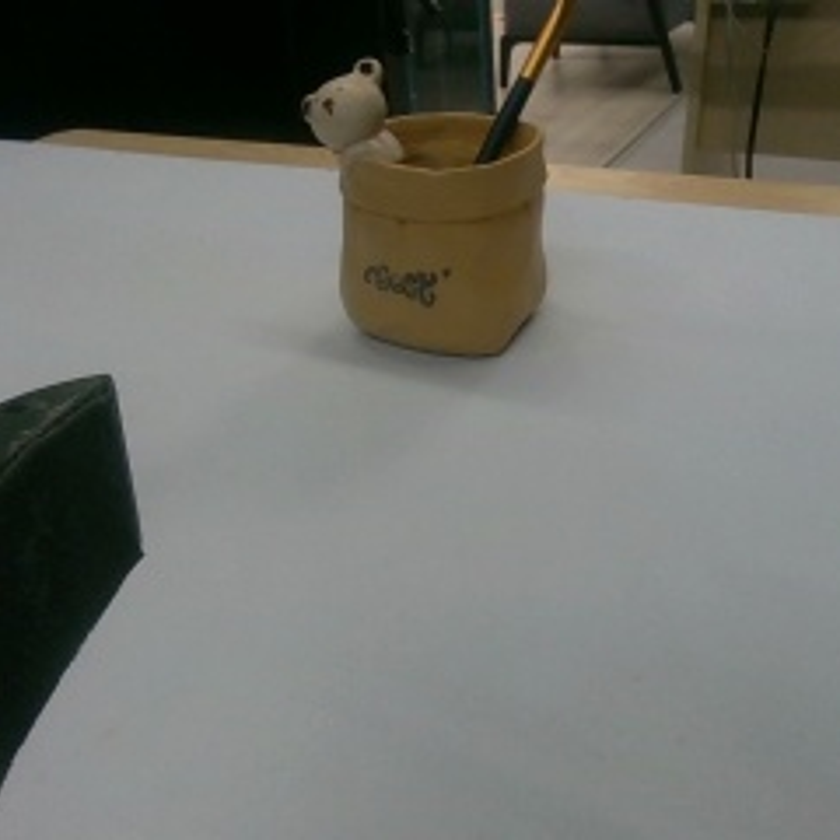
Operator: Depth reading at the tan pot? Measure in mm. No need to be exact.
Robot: 275 millimetres.
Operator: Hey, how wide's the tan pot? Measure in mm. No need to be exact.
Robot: 75 millimetres.
